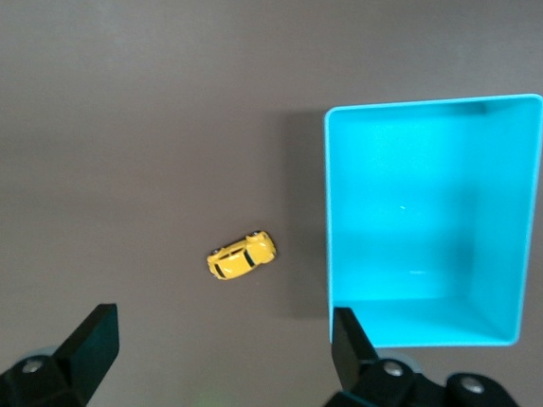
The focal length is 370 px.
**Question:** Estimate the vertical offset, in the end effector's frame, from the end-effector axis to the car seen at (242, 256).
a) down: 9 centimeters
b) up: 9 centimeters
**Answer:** a)

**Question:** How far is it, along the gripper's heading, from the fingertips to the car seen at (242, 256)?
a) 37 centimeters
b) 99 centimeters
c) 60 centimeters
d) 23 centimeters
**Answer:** a)

